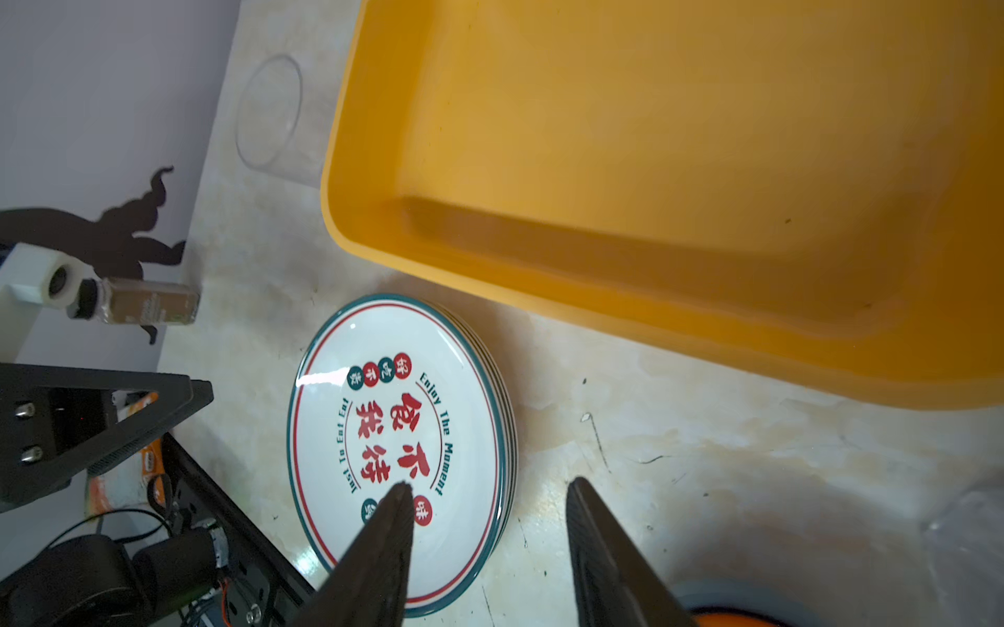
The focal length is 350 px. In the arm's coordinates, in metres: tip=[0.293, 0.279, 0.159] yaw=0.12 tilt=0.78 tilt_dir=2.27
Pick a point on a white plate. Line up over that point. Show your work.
White plate: at (388, 356)
Spot straight below the gripper: (595, 417)
Error right in the picture: about -0.156 m
Error up in the picture: about 0.038 m
Picture right, in the arm's axes = (cos(yaw), sin(yaw)) = (cos(0.12), sin(0.12)) = (0.993, 0.120)
Picture up, in the arm's axes = (-sin(yaw), cos(yaw)) = (-0.120, 0.993)
Move = error right * picture right + error up * picture up = -0.156 * (0.993, 0.120) + 0.038 * (-0.120, 0.993) = (-0.159, 0.019) m
Target = tip + move = (0.293, 0.279) + (-0.159, 0.019) = (0.134, 0.298) m
Length of the move = sqrt((-0.159)^2 + 0.019^2) = 0.160 m
Already lined up (within 0.02 m)? 0.160 >= 0.02, so no
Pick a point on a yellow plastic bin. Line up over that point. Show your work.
Yellow plastic bin: at (712, 179)
Spot straight below the gripper: (595, 417)
Error right in the picture: about 0.075 m
Error up in the picture: about 0.129 m
Picture right, in the arm's axes = (cos(yaw), sin(yaw)) = (cos(0.12), sin(0.12)) = (0.993, 0.120)
Picture up, in the arm's axes = (-sin(yaw), cos(yaw)) = (-0.120, 0.993)
Move = error right * picture right + error up * picture up = 0.075 * (0.993, 0.120) + 0.129 * (-0.120, 0.993) = (0.059, 0.137) m
Target = tip + move = (0.293, 0.279) + (0.059, 0.137) = (0.352, 0.416) m
Length of the move = sqrt(0.059^2 + 0.137^2) = 0.149 m
Already lined up (within 0.02 m)? 0.149 >= 0.02, so no
